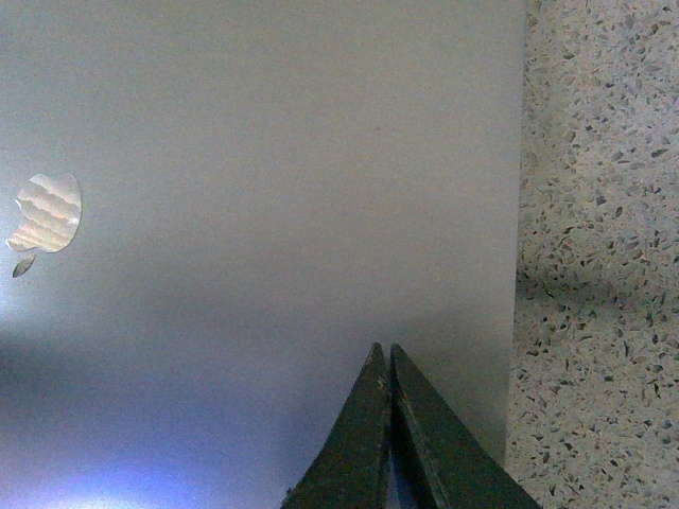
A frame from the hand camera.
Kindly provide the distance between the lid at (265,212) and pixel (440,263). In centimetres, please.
4.8 cm
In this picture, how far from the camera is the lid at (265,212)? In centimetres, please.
11.4 cm
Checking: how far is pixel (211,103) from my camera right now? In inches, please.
4.8 in
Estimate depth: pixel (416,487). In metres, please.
0.075 m
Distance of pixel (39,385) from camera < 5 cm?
No
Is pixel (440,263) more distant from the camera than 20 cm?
No
